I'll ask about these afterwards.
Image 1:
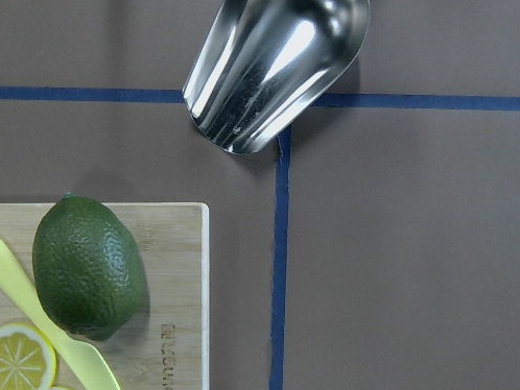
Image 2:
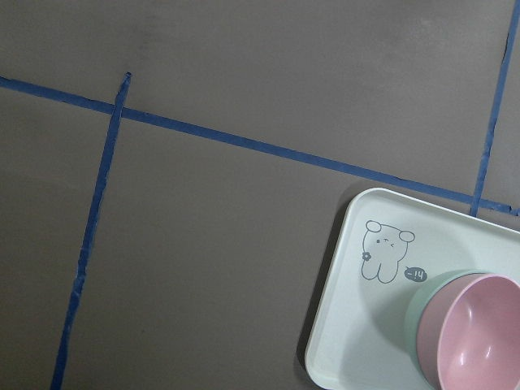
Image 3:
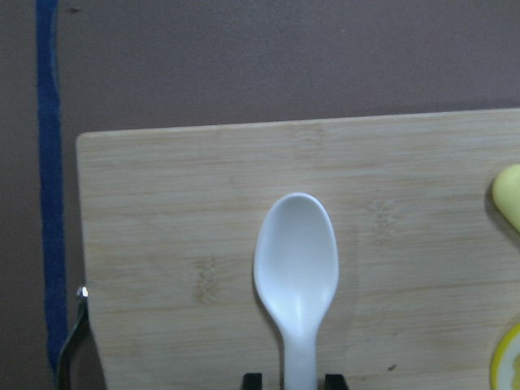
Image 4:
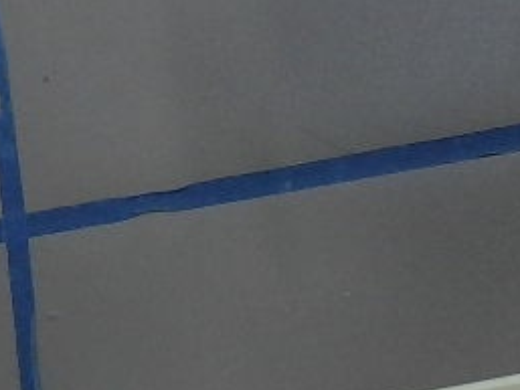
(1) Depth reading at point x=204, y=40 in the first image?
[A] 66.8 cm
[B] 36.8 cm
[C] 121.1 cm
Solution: B
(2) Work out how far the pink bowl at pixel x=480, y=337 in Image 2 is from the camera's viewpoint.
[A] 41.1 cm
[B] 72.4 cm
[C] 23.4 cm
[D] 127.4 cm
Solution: A
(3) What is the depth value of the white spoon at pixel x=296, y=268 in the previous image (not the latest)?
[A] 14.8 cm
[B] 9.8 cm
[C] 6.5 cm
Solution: A
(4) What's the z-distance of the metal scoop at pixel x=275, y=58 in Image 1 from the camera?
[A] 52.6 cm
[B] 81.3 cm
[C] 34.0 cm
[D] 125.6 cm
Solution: C
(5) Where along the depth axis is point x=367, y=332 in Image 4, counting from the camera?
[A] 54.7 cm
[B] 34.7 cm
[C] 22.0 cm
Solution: B
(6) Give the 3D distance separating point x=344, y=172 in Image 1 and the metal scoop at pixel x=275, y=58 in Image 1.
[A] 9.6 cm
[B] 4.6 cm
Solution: A
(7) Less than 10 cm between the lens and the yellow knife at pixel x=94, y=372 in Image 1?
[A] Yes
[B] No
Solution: B
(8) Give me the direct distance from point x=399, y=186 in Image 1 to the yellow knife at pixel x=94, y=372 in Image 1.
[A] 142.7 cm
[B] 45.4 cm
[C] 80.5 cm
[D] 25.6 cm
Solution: D
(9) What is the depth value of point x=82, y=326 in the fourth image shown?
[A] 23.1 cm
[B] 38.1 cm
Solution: B
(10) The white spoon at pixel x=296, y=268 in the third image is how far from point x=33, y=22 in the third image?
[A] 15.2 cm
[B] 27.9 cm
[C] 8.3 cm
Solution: A
